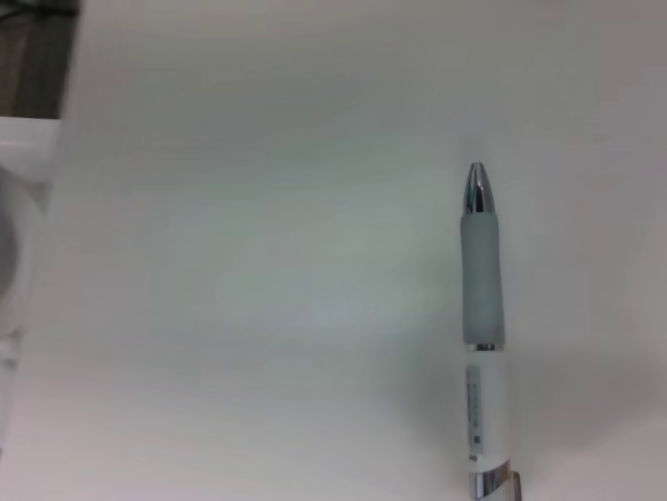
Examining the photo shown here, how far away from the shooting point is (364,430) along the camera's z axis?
0.227 m

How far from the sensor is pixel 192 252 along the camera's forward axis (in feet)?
0.788

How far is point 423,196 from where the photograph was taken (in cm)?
23.9

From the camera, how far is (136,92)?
252 millimetres

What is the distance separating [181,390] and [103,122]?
0.358ft

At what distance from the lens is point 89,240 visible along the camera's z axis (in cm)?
24.3

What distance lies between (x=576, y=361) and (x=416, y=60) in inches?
5.05

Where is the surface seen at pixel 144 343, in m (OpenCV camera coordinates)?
(-0.073, 0.034, 0.235)

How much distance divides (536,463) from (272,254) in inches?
4.74

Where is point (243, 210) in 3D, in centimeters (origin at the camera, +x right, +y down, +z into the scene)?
(-3.7, -1.6, 24.2)

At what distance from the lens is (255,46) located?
252 mm

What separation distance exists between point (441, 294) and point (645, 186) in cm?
8.6

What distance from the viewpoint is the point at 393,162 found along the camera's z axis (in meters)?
0.242

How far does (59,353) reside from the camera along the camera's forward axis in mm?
236

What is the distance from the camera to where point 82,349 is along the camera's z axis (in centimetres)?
23.6

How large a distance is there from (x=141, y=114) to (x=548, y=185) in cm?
16.0

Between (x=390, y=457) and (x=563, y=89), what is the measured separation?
15.2 centimetres

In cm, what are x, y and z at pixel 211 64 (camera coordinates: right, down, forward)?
(-5.1, -7.5, 25.2)
